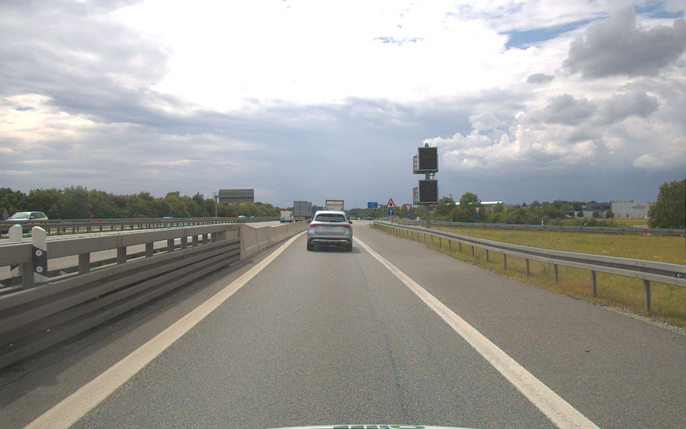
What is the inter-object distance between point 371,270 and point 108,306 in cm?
885

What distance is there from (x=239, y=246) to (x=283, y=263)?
1.63m

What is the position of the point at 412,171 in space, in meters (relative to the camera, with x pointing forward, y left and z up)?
(44.11, -4.91, 2.92)

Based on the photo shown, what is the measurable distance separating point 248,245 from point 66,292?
13941 millimetres

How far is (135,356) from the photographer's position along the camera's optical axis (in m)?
6.20

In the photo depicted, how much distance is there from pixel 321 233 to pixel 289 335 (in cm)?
1525

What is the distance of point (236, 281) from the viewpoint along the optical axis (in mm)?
12725

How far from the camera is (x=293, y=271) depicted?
15.1 m

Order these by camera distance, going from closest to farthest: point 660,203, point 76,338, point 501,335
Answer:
1. point 76,338
2. point 501,335
3. point 660,203

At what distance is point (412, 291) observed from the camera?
11.4 meters

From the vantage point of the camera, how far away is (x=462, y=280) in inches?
548

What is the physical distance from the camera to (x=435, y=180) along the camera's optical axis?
1655 inches

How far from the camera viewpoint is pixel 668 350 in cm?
648

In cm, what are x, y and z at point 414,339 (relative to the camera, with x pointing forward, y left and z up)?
(712, -81, -151)

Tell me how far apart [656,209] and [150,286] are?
65.8m

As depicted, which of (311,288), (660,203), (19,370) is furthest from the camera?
(660,203)

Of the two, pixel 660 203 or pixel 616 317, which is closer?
pixel 616 317

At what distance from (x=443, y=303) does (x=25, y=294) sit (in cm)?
648

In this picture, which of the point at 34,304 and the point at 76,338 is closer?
the point at 34,304

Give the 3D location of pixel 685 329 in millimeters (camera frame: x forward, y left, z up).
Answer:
(8023, -4678, -1567)

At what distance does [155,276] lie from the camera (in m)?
11.3

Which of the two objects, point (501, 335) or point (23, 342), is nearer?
point (23, 342)

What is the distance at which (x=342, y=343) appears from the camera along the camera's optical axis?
6.85m
